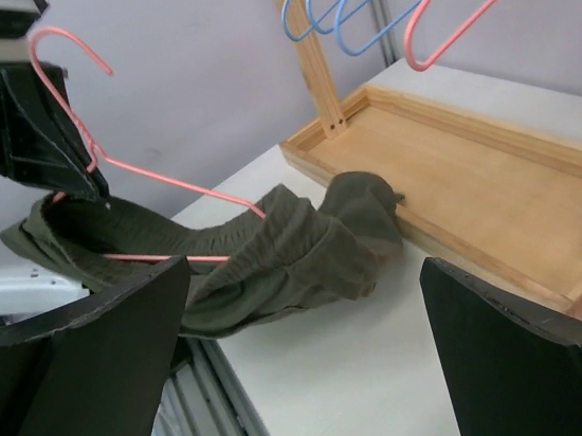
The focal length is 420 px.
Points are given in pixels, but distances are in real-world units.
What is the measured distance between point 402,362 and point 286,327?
0.17m

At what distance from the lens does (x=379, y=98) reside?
0.82 m

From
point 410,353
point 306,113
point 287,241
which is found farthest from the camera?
point 306,113

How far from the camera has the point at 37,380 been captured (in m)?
0.07

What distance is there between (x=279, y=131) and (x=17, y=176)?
0.68 meters

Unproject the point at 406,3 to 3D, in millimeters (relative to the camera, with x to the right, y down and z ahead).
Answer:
(255, -475, 858)

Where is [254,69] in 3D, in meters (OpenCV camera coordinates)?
(-0.083, -0.328, 0.877)

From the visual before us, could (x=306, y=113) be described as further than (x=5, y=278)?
Yes

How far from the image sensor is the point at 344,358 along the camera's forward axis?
505mm

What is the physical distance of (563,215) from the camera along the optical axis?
513mm

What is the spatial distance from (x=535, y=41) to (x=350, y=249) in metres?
0.58

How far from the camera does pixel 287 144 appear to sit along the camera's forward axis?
80.9 centimetres

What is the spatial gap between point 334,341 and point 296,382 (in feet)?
0.23

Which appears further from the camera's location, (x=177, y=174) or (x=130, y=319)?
(x=177, y=174)

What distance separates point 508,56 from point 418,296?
1.703 ft

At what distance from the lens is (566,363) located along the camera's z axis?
0.222 ft

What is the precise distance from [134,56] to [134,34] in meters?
0.04

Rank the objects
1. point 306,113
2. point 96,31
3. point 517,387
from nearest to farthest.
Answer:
1. point 517,387
2. point 96,31
3. point 306,113

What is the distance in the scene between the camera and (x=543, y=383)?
7.5cm

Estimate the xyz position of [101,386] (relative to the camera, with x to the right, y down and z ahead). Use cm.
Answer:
(-4.3, 3.8, 9.2)

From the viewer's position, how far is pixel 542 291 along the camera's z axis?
1.386 feet

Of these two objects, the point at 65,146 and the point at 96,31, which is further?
the point at 96,31

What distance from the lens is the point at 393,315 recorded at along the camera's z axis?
516 millimetres
